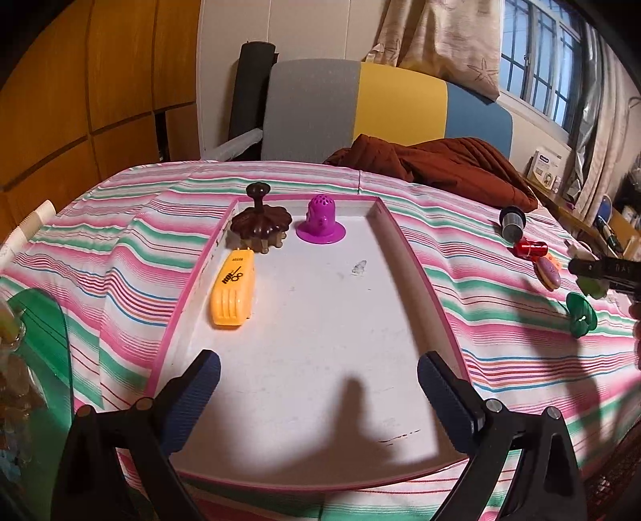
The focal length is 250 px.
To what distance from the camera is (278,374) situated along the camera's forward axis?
154 millimetres

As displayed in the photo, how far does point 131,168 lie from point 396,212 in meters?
0.73

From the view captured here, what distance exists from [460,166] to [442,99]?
0.57 m

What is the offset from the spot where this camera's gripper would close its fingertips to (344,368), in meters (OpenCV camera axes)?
(0.018, 0.025, 0.029)

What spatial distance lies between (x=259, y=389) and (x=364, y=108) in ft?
3.32

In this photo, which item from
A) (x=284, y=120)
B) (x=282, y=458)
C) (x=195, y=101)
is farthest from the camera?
(x=195, y=101)

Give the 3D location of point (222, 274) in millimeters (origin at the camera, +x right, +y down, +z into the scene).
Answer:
(-73, -5, 179)

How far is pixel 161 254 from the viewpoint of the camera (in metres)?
0.25

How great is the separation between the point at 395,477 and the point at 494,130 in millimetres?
1252

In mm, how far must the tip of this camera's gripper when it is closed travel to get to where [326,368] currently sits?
38

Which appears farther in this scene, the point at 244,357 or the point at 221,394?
the point at 244,357

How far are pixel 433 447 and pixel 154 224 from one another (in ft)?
1.30

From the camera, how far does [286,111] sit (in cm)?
83.3

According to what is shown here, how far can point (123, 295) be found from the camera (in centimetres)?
18.6

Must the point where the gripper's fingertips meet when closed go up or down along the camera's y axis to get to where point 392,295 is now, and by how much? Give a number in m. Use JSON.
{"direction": "up", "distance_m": 0.021}

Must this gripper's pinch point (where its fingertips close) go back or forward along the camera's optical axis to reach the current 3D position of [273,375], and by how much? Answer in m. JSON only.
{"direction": "forward", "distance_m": 0.023}

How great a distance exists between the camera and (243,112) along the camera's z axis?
90.4 centimetres

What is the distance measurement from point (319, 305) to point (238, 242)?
0.13m

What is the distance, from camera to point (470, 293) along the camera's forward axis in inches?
9.18

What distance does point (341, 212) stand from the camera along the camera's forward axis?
31.1cm

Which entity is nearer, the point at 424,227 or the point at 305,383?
the point at 305,383

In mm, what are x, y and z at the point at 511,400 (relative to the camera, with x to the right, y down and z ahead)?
(158, 98, 137)

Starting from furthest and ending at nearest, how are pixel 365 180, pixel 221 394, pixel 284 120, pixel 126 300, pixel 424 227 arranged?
pixel 284 120 → pixel 365 180 → pixel 424 227 → pixel 126 300 → pixel 221 394

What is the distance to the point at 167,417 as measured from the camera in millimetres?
60

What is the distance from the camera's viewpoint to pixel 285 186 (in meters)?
0.39

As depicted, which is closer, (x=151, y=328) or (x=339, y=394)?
(x=339, y=394)

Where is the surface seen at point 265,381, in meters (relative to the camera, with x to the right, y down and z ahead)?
(-0.035, 0.066, 0.149)
